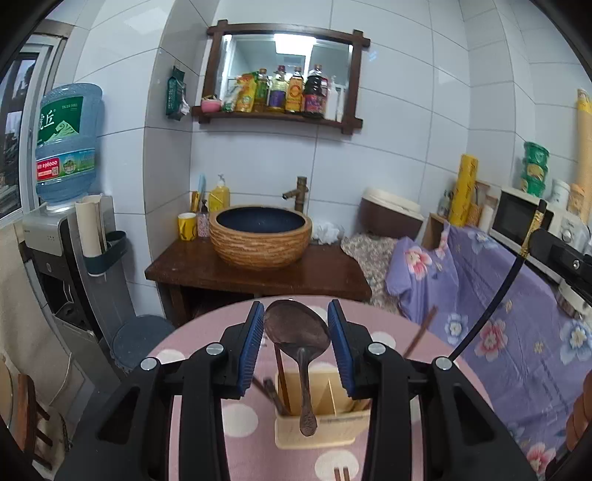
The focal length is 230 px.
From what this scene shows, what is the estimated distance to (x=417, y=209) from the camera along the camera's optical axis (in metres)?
0.907

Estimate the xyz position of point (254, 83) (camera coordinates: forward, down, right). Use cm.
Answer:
(75.0, -68.5, -17.7)

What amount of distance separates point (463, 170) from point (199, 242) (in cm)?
126.2

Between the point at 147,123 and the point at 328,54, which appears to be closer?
the point at 147,123

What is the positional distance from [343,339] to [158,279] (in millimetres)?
763

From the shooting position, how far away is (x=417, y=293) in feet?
2.220

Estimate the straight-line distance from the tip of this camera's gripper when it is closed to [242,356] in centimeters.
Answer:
5.7

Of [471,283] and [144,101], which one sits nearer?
[144,101]

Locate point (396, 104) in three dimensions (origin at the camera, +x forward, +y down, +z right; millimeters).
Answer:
(867, -702, 490)

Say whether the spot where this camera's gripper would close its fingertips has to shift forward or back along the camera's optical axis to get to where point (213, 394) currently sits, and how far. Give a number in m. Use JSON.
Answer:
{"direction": "back", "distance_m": 0.075}

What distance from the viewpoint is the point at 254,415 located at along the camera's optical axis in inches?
12.06

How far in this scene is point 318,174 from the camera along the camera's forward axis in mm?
1011

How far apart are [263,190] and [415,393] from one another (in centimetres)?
104.0

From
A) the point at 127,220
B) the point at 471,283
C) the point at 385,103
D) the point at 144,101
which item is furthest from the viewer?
the point at 385,103

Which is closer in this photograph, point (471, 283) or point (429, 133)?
point (471, 283)

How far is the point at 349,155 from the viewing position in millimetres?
979

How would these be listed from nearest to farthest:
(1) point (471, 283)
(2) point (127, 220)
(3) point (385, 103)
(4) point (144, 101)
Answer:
(4) point (144, 101), (2) point (127, 220), (1) point (471, 283), (3) point (385, 103)

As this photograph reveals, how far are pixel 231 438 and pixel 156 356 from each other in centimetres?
23.7

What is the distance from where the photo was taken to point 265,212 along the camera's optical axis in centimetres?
97.2

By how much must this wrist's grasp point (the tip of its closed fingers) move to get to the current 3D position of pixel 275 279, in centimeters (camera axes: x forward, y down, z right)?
(58.9, 6.5, -6.8)

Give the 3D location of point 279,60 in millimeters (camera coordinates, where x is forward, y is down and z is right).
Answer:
(779, -866, -78)

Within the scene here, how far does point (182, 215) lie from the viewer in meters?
0.904

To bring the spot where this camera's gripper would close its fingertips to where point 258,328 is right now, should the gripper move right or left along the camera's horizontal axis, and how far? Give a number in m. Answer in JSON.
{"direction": "left", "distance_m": 0.018}

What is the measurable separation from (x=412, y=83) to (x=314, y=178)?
751 mm

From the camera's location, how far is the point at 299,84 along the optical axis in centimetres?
76.1

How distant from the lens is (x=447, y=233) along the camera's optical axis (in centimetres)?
91.5

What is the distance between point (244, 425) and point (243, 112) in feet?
3.293
